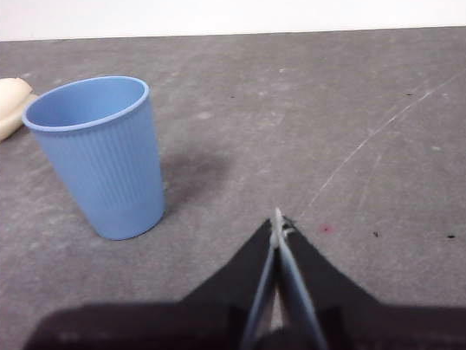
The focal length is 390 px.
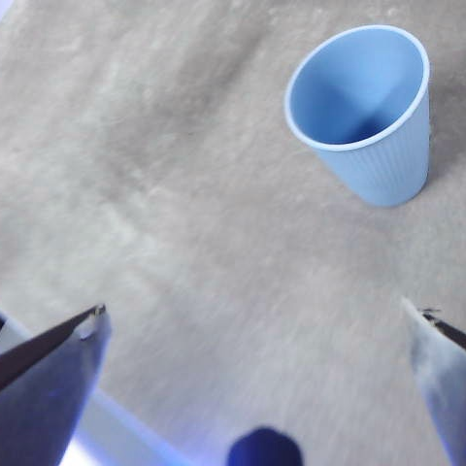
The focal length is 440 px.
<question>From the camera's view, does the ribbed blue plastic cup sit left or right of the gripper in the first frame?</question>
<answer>left</answer>
